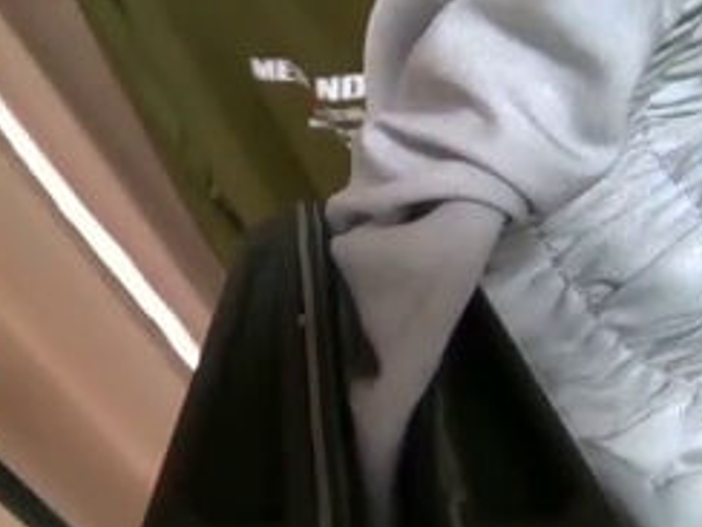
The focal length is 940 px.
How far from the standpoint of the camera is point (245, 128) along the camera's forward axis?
762 mm

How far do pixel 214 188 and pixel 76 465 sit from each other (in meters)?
0.34

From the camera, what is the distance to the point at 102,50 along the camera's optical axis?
0.78m

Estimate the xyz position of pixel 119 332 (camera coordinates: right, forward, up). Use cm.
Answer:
(-21.9, 88.1, -6.5)

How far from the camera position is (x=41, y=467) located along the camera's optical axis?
0.93m

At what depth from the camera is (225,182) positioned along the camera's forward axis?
821mm

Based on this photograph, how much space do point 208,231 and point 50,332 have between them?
0.18 metres

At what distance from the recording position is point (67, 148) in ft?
2.49

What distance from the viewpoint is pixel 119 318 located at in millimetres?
869

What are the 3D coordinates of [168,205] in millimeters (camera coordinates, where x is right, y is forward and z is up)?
(-168, 859, 53)

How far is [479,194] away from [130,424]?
2.984 ft

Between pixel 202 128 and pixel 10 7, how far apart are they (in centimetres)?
17.5

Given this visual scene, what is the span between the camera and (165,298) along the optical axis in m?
0.88

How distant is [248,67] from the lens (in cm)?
71.6

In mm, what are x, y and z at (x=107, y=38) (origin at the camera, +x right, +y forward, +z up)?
(-199, 766, 184)

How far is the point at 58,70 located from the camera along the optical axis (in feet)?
2.45
